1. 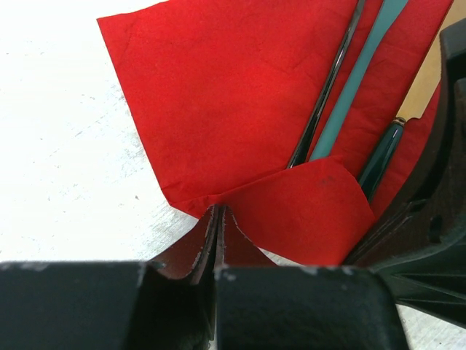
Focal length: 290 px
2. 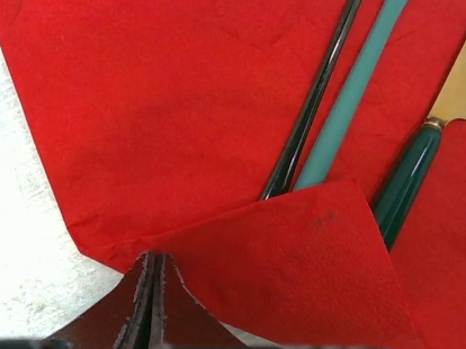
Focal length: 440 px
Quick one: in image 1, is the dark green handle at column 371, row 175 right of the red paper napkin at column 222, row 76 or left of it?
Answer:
Right.
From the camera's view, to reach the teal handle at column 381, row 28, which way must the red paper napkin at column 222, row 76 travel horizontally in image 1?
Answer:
Right.
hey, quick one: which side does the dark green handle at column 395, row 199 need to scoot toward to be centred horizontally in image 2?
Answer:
Left.
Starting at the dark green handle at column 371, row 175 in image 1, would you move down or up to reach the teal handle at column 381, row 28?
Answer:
Up.
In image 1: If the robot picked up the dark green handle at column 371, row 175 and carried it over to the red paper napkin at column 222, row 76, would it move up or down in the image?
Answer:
Up.
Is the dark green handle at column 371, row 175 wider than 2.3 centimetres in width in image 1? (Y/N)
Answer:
N.
